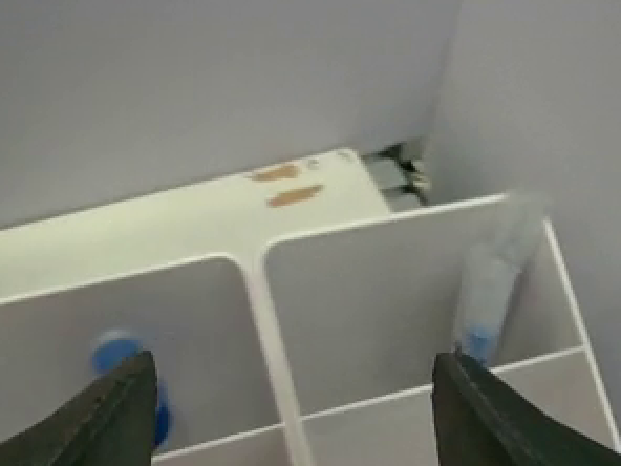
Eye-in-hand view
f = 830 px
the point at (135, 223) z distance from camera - 42cm
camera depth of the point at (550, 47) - 36cm
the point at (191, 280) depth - 24cm
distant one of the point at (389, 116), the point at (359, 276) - the point at (389, 116)
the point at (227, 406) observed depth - 26cm
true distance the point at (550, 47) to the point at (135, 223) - 22cm
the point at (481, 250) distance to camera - 27cm
